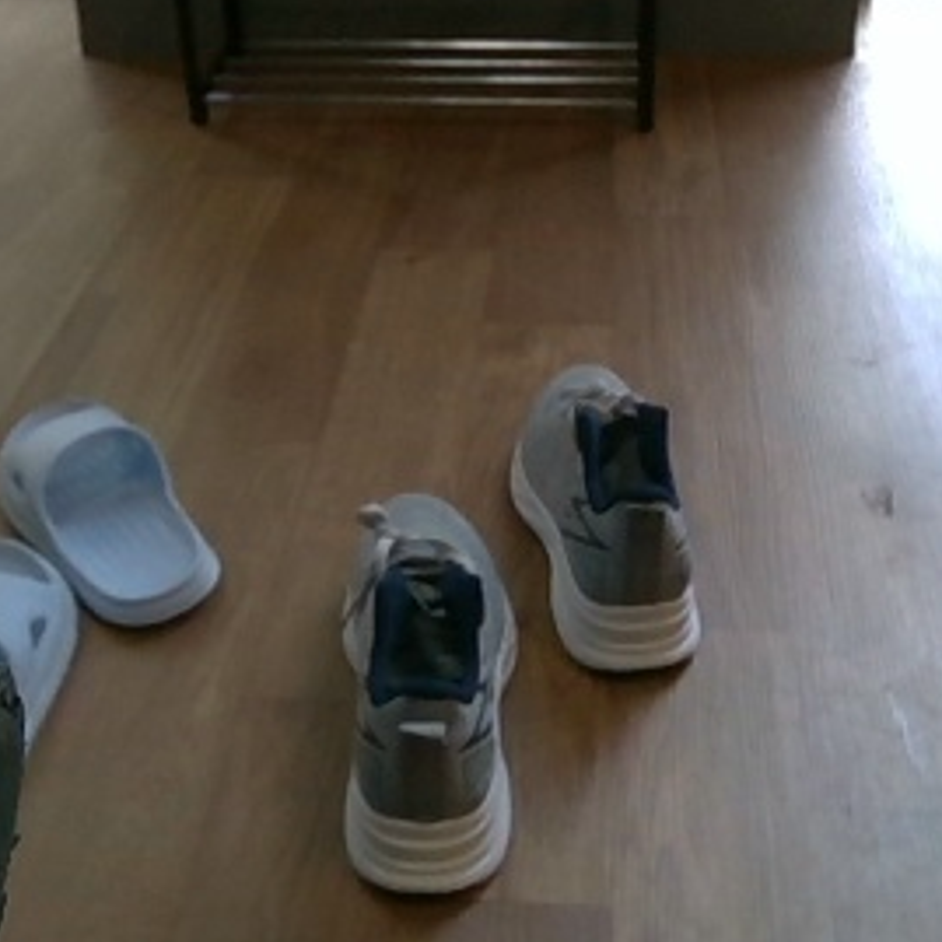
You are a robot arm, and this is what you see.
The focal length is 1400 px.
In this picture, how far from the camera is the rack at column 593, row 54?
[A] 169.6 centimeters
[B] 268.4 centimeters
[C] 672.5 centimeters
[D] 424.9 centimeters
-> A
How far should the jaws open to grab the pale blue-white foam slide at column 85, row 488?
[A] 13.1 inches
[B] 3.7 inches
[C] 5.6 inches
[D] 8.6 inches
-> B
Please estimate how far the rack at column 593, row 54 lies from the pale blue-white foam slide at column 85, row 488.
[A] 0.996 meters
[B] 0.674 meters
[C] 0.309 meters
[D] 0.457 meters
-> A
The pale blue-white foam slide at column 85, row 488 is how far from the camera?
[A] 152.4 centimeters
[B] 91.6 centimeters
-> B
